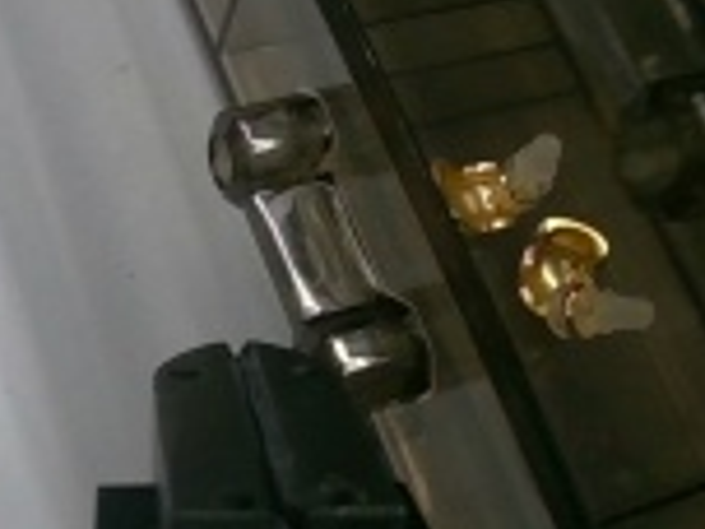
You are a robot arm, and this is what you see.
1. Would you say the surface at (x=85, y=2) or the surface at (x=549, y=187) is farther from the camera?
The surface at (x=85, y=2) is farther.
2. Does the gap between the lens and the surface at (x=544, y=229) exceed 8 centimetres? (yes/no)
Yes.
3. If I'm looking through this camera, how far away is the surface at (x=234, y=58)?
Roughly 17.0 centimetres.
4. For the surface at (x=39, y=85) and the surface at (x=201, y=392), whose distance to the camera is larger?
The surface at (x=39, y=85) is the farther one.
